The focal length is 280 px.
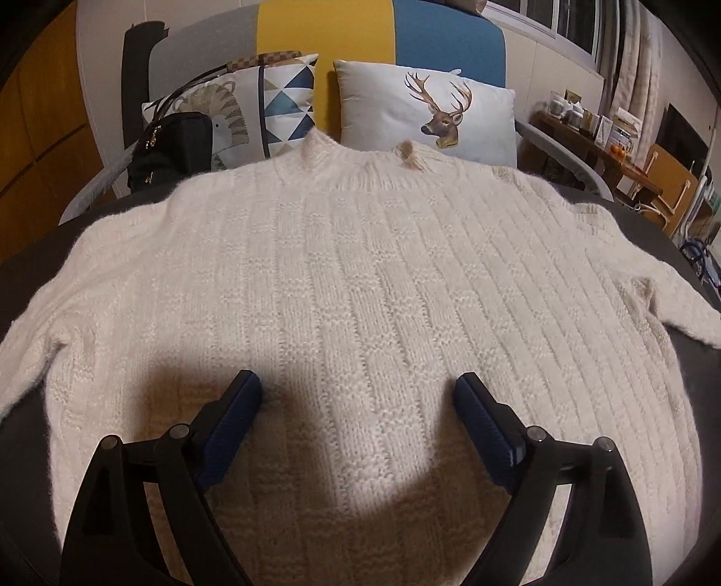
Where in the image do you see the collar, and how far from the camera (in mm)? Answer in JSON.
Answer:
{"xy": [360, 166], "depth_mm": 222}

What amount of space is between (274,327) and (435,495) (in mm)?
98

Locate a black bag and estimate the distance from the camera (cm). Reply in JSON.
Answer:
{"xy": [171, 144], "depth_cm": 42.4}

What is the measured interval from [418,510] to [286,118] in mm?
685

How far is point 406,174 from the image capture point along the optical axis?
8.46 inches

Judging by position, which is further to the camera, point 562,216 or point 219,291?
point 562,216

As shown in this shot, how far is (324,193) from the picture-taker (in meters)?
0.195

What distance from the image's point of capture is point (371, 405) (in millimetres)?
102

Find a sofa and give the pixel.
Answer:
(325, 32)

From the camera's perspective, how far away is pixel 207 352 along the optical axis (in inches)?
4.41

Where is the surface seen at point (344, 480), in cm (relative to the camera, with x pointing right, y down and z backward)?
(-0.4, 6.4, -8.3)

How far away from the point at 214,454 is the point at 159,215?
20.1 centimetres

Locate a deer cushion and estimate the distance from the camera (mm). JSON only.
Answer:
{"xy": [428, 117], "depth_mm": 535}

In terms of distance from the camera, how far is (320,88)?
0.550 metres

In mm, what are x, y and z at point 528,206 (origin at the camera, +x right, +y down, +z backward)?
(157, -85, -205)

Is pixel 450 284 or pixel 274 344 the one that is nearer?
pixel 274 344

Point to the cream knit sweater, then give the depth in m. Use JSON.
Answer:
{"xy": [360, 293], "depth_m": 0.138}

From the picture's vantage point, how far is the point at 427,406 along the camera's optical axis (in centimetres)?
10.2

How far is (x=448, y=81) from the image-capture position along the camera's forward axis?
1.681ft

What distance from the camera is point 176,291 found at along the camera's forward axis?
0.434 feet

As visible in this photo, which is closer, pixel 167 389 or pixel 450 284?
pixel 167 389

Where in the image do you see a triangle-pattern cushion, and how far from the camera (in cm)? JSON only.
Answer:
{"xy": [270, 104], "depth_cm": 48.8}

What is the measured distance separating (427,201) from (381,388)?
0.147 metres
